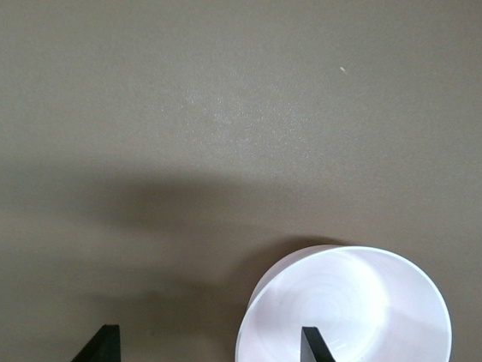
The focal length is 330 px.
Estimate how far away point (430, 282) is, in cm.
17.6
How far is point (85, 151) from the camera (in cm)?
19.2
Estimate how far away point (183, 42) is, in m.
0.18
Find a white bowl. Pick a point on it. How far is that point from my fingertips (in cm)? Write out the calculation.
Where the fingertips would meet: pixel (211, 335), depth ≈ 16.4 cm
White bowl: pixel (378, 312), depth ≈ 21.8 cm
Ahead = object depth − fingertip depth = 21.8 − 16.4 = 5.4 cm
Right of the fingertips ≈ 10.7 cm
Down from the fingertips ≈ 0.6 cm
Straight-line distance = √(ahead² + right² + down²) = √(5.4² + 10.7² + 0.6²) = 12.0 cm
